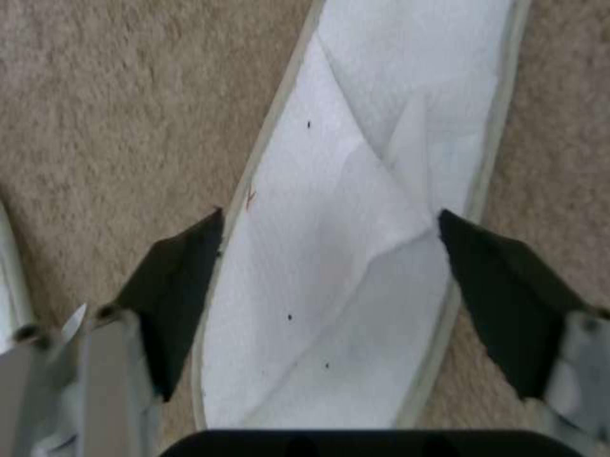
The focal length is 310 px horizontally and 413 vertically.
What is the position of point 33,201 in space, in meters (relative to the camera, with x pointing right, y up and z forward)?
(-0.156, 0.013, 0.175)

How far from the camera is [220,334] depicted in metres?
0.155

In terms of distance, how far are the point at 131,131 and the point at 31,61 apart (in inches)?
2.98

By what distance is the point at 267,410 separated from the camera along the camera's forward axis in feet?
0.491

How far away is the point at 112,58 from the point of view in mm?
161

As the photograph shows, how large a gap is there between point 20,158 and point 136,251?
0.088m

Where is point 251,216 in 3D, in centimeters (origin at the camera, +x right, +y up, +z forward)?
(-2.6, 0.5, 15.2)

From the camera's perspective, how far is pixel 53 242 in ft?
0.564

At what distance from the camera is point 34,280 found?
0.577ft

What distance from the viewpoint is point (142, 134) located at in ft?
0.517

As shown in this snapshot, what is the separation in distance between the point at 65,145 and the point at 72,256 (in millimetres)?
47

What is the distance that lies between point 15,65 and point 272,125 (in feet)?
0.516

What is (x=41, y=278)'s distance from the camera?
175 millimetres

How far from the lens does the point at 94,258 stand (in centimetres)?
16.5
